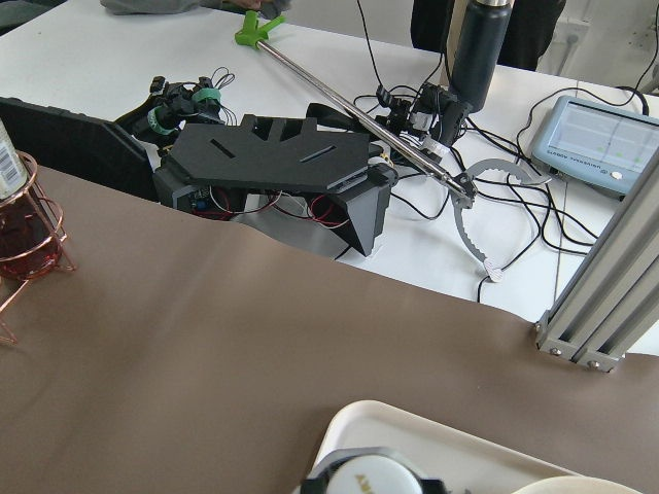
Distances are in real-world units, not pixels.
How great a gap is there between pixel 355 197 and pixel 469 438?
28.0 centimetres

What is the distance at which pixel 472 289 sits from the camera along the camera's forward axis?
0.612 meters

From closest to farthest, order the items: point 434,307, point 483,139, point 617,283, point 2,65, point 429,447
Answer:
point 617,283 → point 429,447 → point 434,307 → point 483,139 → point 2,65

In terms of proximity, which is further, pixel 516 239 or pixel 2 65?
pixel 2 65

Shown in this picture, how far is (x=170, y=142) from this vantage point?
0.725m

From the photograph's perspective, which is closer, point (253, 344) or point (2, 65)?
point (253, 344)

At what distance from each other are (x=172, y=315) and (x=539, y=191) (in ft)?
1.868

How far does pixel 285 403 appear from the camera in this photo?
1.315 feet

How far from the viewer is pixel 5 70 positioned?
0.947 meters

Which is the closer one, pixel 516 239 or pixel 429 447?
pixel 429 447

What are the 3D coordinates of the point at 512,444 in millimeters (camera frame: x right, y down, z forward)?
(145, 159, 380)

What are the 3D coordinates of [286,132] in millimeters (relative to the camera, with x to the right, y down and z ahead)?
(-59, -151, 636)

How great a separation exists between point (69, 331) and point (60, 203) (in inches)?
7.33

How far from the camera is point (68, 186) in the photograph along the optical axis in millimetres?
573

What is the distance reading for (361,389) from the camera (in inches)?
16.16

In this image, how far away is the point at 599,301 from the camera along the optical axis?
0.370 metres

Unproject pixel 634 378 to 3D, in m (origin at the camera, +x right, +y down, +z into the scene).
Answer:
(0.267, 0.117, 0.416)

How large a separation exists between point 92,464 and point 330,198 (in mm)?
346

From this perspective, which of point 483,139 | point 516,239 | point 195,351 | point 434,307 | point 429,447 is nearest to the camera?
point 429,447

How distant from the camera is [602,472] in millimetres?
366

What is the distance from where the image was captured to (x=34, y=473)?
0.362 metres

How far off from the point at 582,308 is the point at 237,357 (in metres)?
0.295

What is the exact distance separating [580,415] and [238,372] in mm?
292
